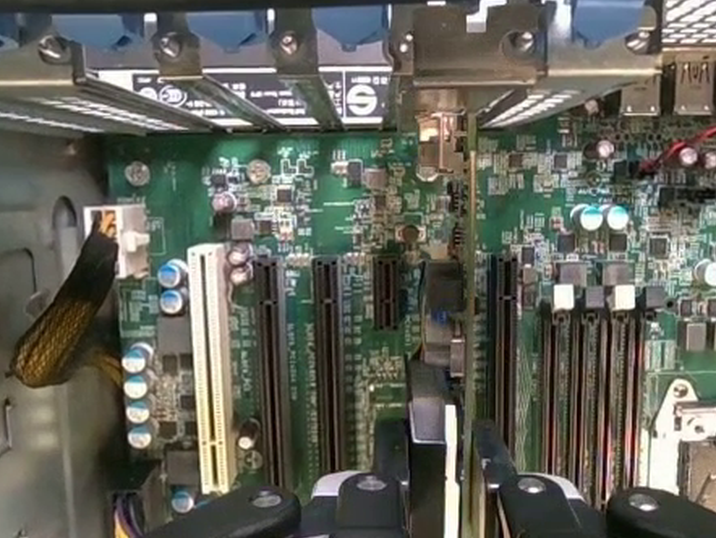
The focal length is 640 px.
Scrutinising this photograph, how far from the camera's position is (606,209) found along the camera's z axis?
21.7 centimetres

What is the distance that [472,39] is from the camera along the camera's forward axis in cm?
11.1

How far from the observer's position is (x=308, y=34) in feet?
0.361

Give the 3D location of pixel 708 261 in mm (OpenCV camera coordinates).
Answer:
(126, -3, 222)

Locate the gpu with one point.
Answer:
(433, 337)

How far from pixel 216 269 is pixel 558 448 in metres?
0.138

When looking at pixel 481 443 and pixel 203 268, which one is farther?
pixel 203 268

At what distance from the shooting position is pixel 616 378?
226 millimetres

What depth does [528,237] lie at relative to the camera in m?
0.224

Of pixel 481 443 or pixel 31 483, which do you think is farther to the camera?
pixel 31 483

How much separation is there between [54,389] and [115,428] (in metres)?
0.047

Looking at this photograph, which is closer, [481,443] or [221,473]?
[481,443]

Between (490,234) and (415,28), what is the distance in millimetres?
123

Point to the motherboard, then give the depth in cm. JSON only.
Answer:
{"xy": [323, 196], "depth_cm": 22.4}

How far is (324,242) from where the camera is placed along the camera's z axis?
0.226 m

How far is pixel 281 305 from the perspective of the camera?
0.225m

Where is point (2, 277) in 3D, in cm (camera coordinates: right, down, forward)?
(-9.6, 0.2, 17.5)

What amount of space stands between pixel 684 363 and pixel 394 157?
0.130 m

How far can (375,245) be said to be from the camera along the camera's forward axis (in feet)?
0.740
